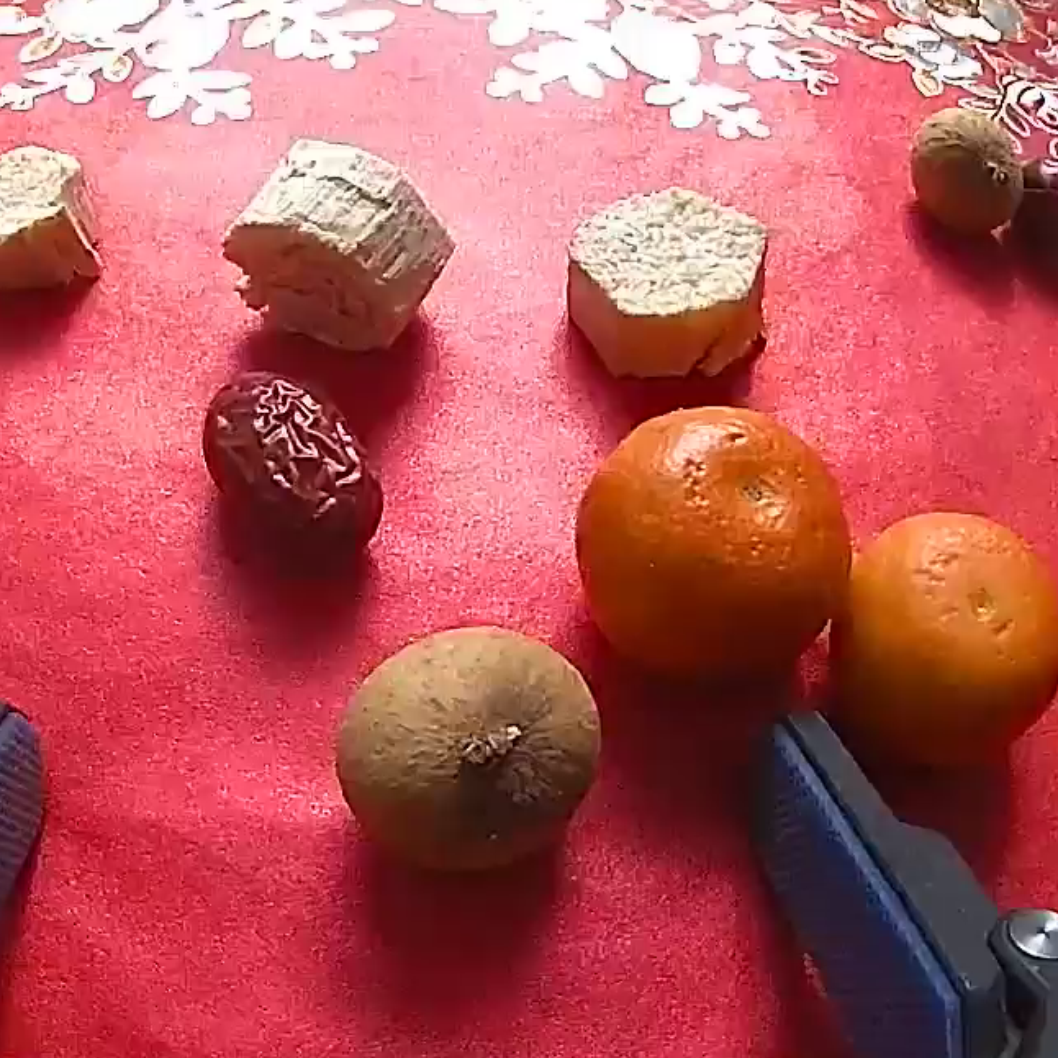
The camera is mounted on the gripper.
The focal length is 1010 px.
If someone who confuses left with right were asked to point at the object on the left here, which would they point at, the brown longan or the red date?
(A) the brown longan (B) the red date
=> (A)
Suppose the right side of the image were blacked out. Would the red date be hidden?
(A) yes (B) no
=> (B)
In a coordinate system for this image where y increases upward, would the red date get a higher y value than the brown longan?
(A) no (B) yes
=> (B)
